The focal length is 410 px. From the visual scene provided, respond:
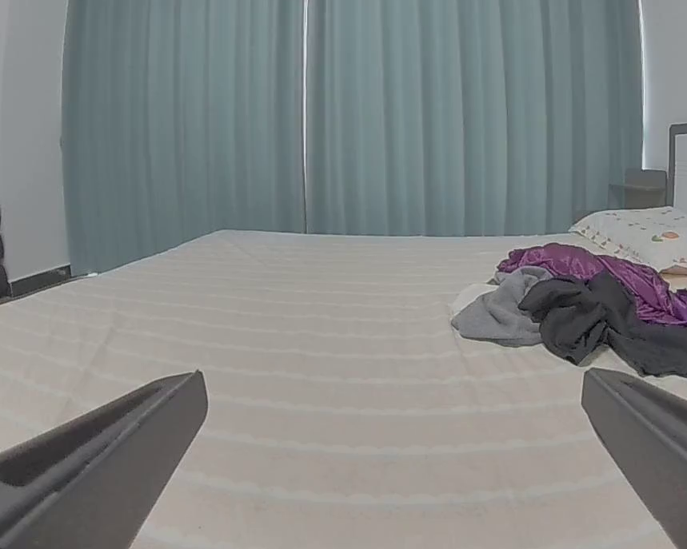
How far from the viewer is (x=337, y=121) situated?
1904 mm

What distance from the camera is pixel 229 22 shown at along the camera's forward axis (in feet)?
6.147

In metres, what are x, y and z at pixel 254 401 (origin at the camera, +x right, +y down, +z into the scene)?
(-0.122, 0.176, 0.576)

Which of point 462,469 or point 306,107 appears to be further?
point 306,107

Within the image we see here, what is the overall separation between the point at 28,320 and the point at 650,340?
118.7 centimetres

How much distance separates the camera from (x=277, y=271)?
1.188m

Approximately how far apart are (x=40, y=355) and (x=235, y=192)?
157.3cm

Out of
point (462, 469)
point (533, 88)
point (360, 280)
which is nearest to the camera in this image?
point (462, 469)

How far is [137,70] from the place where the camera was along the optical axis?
205.6 cm

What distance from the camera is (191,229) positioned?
7.331ft

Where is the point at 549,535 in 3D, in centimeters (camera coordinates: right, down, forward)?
(17.4, 24.5, 32.6)

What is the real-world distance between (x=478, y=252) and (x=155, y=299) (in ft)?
3.224

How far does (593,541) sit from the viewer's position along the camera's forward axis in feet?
1.007

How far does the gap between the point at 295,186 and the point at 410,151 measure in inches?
23.57

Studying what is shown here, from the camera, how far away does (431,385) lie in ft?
1.964

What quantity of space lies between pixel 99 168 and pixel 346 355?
227.8 centimetres

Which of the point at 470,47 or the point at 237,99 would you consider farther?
the point at 237,99

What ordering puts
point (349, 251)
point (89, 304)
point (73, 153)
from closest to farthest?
1. point (89, 304)
2. point (349, 251)
3. point (73, 153)

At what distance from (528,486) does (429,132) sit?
170.2cm

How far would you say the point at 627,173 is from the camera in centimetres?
169.5

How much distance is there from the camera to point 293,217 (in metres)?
2.084

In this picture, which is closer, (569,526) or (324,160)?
(569,526)

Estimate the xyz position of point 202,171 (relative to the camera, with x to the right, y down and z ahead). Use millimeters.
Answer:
(-760, -525, 2127)
